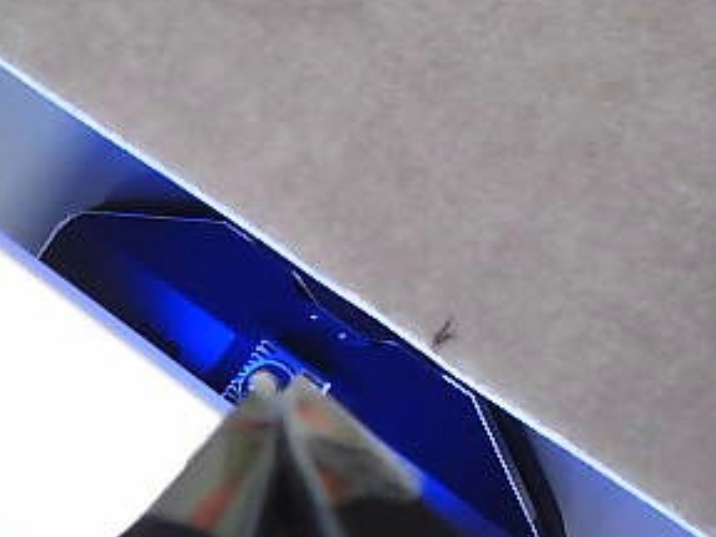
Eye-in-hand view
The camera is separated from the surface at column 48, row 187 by 114.0 cm.
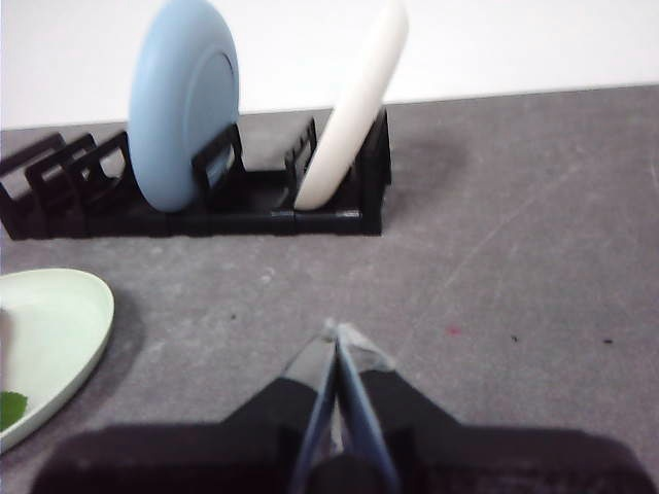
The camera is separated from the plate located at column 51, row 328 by 36.1 cm.
